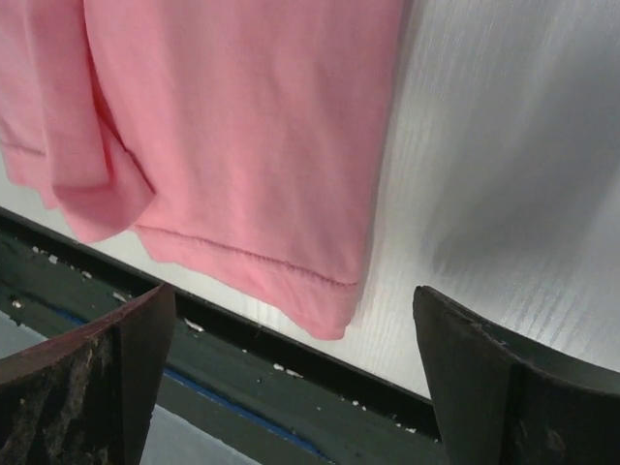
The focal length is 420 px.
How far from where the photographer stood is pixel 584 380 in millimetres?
69

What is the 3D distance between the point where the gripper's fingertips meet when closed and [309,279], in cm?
2.3

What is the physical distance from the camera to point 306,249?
0.554 feet

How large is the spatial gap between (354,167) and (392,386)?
117 millimetres

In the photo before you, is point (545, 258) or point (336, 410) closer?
point (545, 258)

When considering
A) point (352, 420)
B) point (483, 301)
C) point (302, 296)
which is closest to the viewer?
point (483, 301)

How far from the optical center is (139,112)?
0.17 metres

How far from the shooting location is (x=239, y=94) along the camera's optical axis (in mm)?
149

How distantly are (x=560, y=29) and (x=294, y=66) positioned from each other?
0.241ft

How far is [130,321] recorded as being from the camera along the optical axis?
10.7cm

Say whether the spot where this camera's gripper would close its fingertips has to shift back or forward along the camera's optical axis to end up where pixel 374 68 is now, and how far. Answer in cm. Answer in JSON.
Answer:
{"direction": "back", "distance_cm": 2.8}

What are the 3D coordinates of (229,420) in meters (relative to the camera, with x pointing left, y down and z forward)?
(0.055, 0.129, 0.283)

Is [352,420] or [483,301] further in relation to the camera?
[352,420]

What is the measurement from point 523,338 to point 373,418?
13.7cm

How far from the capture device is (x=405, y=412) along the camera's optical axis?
20.3 centimetres

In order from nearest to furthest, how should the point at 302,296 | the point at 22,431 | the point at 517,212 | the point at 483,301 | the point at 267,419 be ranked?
the point at 22,431 → the point at 517,212 → the point at 483,301 → the point at 302,296 → the point at 267,419

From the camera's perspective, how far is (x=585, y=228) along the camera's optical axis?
4.74 inches

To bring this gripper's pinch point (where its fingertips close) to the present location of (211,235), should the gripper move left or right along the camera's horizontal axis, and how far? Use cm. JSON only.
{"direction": "left", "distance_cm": 4.0}

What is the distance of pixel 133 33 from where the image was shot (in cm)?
15.5

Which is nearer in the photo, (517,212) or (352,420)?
(517,212)

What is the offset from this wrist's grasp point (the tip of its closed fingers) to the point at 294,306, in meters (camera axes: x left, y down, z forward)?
(0.001, 0.011, 0.034)

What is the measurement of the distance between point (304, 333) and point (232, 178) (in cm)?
8.6

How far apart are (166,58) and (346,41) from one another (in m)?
0.07

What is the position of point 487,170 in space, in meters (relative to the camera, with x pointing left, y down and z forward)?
(-0.053, -0.019, 0.125)

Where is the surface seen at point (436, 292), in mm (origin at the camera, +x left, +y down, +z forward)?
(-40, 19, 133)

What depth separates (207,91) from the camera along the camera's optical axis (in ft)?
0.51

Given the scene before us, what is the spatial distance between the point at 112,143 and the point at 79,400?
136 millimetres
